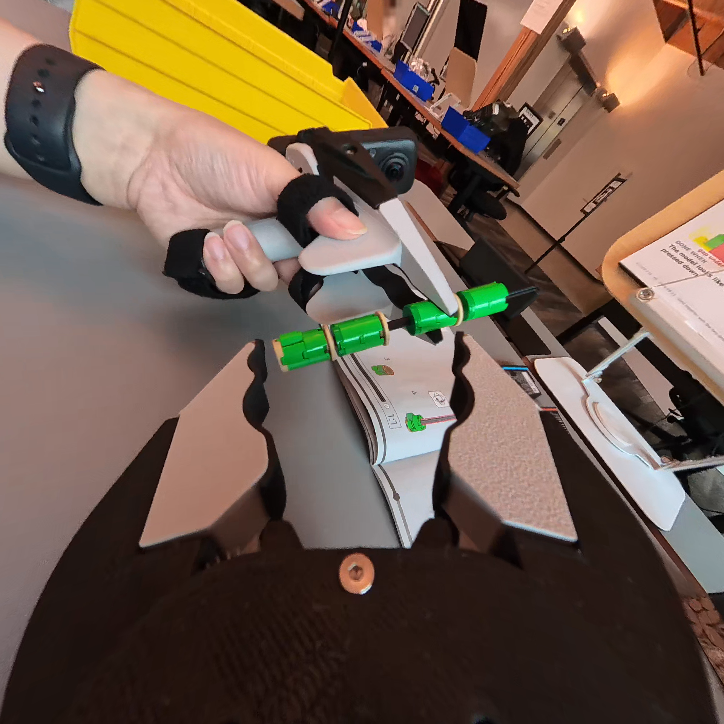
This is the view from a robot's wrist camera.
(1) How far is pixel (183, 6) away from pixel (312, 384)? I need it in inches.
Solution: 19.7 inches.
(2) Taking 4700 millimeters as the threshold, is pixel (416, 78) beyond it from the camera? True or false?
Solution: False.
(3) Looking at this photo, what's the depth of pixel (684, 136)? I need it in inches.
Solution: 196.6 inches.
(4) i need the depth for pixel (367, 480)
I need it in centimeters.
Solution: 18.9 centimeters.
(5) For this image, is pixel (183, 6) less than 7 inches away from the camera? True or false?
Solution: False.
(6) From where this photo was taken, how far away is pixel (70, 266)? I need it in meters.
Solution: 0.177 meters.
